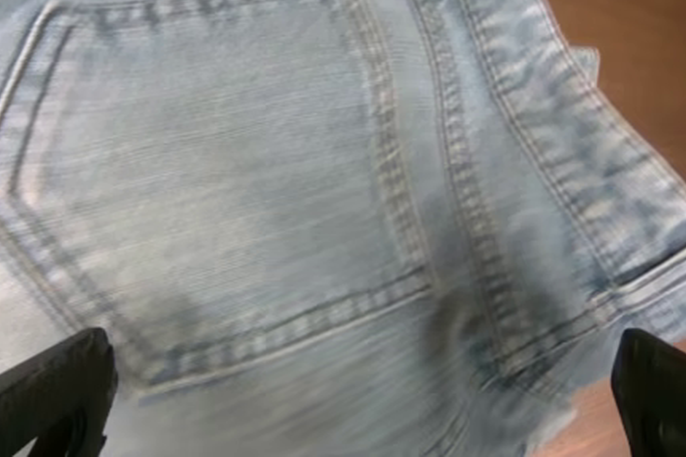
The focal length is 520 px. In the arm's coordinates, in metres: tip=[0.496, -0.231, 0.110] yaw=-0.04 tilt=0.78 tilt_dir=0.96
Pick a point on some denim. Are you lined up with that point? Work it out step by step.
Denim: at (284, 163)
Where the gripper would land if it went straight down: (220, 307)
Error right in the picture ≈ 0.023 m
Error up in the picture ≈ 0.058 m
Picture right, in the arm's axes = (cos(yaw), sin(yaw)) = (cos(-0.04), sin(-0.04)) = (0.999, -0.040)
Picture up, in the arm's axes = (-sin(yaw), cos(yaw)) = (0.040, 0.999)
Move = error right × picture right + error up × picture up = 0.023 × (0.999, -0.040) + 0.058 × (0.040, 0.999) = (0.025, 0.057) m
Goal = tip + move = (0.496, -0.231) + (0.025, 0.057) = (0.521, -0.174) m
Distance to move = √(0.025² + 0.057²) = 0.062 m
Lined up (within 0.02 m)? 0.062 ≥ 0.02, so no
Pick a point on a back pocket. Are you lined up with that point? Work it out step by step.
Back pocket: at (188, 195)
Where the gripper would land if it went straight down: (220, 307)
Error right in the picture ≈ -0.015 m
Error up in the picture ≈ 0.042 m
Picture right, in the arm's axes = (cos(yaw), sin(yaw)) = (cos(-0.04), sin(-0.04)) = (0.999, -0.040)
Picture up, in the arm's axes = (-sin(yaw), cos(yaw)) = (0.040, 0.999)
Move = error right × picture right + error up × picture up = -0.015 × (0.999, -0.040) + 0.042 × (0.040, 0.999) = (-0.013, 0.043) m
Goal = tip + move = (0.496, -0.231) + (-0.013, 0.043) = (0.483, -0.188) m
Distance to move = √((-0.013)² + 0.043²) = 0.045 m
Lined up (within 0.02 m)? 0.045 ≥ 0.02, so no
